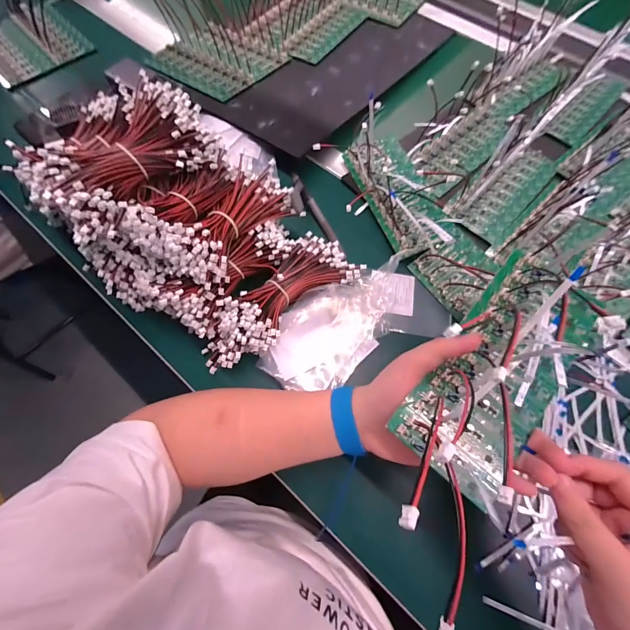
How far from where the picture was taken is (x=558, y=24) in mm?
508

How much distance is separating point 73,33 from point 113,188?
0.551 meters

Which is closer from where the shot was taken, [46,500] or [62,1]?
[46,500]

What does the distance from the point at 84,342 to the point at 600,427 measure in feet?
4.260

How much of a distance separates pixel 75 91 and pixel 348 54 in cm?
48.5

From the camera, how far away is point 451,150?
1.541ft

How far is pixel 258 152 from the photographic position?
0.449 meters

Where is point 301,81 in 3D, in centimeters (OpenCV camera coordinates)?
(-2.1, -38.4, 51.0)

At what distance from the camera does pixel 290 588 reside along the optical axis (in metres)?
0.221

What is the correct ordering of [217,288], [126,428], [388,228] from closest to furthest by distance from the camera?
[126,428]
[217,288]
[388,228]

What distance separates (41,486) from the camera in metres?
0.195

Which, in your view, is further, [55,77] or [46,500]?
[55,77]

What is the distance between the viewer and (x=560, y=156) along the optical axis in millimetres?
466

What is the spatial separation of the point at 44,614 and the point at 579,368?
0.479 m

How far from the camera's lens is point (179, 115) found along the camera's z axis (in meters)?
0.310

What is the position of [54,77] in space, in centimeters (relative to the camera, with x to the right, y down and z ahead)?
(-45.6, -41.5, 54.2)

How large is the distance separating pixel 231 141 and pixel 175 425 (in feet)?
1.270

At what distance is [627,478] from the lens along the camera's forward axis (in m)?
0.196

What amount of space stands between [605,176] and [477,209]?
0.699ft

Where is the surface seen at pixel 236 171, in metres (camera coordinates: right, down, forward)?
(-0.092, -0.168, 0.363)

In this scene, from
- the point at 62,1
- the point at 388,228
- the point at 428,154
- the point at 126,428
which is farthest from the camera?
the point at 62,1

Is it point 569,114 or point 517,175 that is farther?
point 569,114

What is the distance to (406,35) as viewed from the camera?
22.69 inches
